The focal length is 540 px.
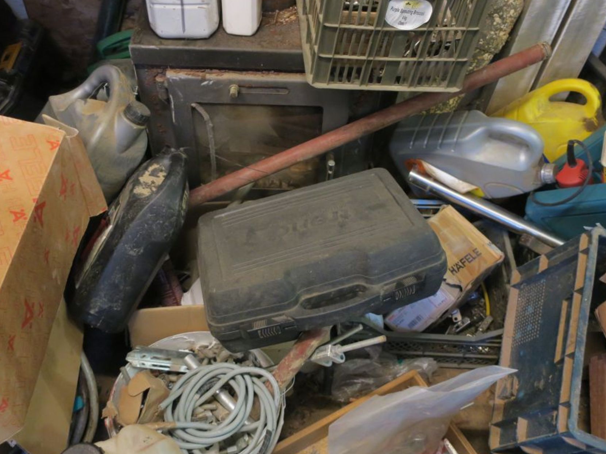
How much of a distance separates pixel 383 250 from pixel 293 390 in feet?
2.20

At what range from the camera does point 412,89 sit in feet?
4.09

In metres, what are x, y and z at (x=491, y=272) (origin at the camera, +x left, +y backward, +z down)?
(-0.58, -1.65, 0.14)

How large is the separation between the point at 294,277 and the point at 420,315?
588mm

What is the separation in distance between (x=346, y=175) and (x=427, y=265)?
1.36ft

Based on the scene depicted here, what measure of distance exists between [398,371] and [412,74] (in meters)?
0.85

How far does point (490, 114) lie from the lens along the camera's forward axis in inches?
74.5

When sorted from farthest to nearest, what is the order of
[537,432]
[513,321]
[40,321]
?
[513,321] → [537,432] → [40,321]

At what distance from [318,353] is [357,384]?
1.41 ft

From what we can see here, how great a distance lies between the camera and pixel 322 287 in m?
1.14

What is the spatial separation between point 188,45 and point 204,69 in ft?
0.22

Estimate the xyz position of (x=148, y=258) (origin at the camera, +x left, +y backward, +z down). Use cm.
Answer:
(36, -127, 7)

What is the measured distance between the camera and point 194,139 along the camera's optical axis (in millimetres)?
1465

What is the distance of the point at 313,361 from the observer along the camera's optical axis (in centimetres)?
129

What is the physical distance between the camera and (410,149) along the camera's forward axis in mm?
1696

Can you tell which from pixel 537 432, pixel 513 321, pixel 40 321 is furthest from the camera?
pixel 513 321

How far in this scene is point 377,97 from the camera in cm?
146

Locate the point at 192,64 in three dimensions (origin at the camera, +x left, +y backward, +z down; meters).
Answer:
(0.27, -1.32, -0.40)

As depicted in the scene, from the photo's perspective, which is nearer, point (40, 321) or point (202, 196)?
point (40, 321)

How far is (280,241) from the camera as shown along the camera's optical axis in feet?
3.91

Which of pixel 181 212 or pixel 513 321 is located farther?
pixel 513 321

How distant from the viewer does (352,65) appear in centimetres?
121

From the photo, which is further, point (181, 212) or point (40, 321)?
point (181, 212)
